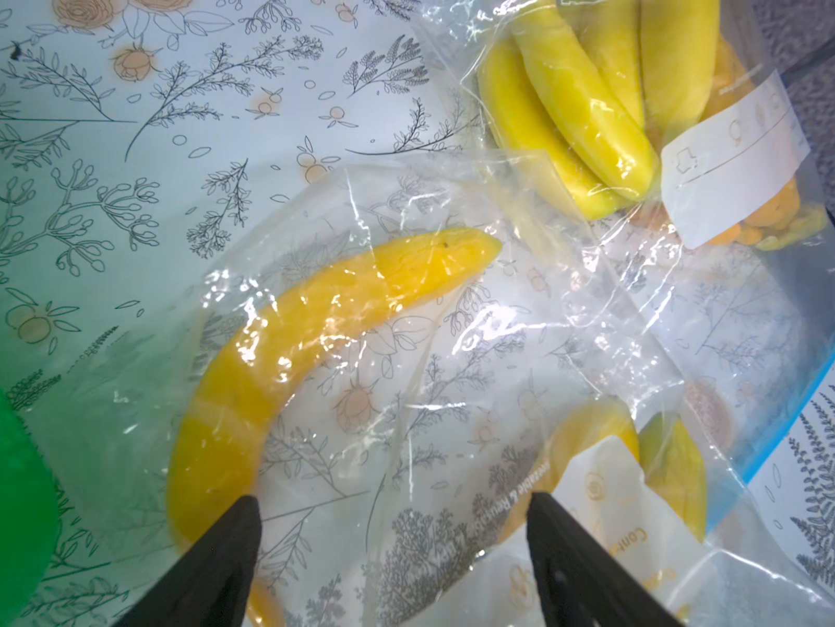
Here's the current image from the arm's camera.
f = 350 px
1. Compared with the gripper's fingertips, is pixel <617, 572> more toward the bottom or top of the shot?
bottom
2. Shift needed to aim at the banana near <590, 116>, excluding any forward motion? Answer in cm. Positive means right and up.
(9.8, 8.9)
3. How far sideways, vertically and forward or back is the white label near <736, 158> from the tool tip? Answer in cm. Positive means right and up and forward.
(17.1, 7.3, 12.4)
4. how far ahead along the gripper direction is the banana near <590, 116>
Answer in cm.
13.1
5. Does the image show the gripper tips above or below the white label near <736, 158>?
below
